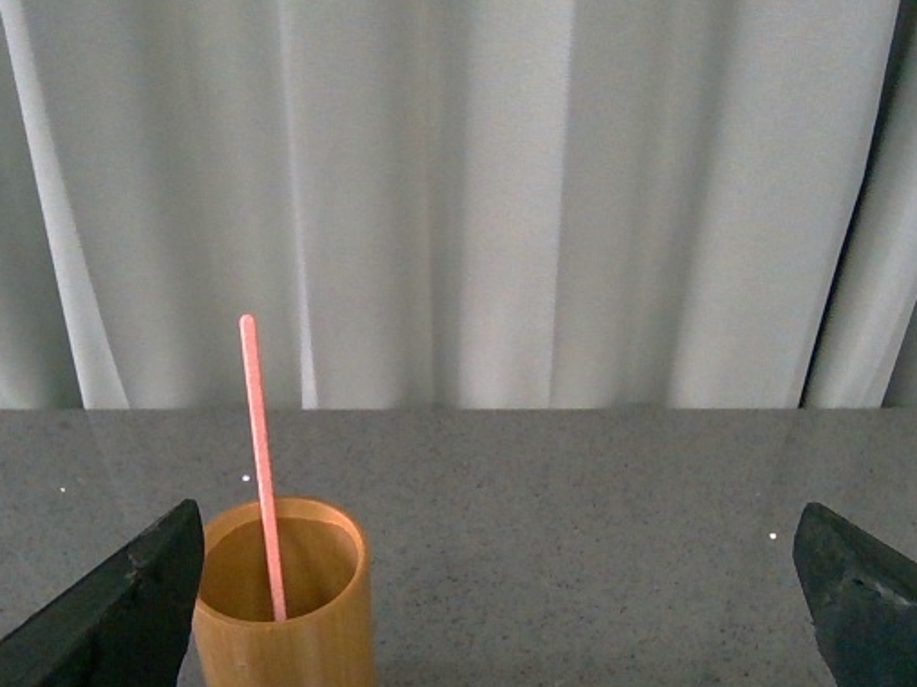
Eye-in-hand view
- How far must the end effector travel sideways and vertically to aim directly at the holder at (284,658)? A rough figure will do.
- Left: 66 millimeters, then down: 183 millimeters
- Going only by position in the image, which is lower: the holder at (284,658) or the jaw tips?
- The holder at (284,658)
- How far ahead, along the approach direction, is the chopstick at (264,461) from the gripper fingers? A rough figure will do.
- About 195 millimeters
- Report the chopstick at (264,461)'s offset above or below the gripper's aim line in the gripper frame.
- Down: 143 millimeters
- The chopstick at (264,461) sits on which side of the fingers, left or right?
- Left
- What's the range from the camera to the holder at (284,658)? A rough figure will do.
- About 293 millimeters
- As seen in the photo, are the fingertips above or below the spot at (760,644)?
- Above
